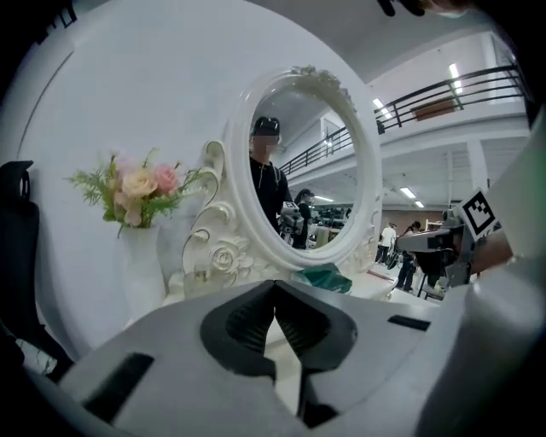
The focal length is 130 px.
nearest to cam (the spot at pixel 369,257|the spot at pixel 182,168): spot at pixel 182,168
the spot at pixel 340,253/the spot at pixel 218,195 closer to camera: spot at pixel 218,195
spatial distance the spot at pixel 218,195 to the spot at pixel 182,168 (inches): 3.8
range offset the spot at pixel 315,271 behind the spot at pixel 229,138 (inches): 1.4
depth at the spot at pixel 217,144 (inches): 8.7
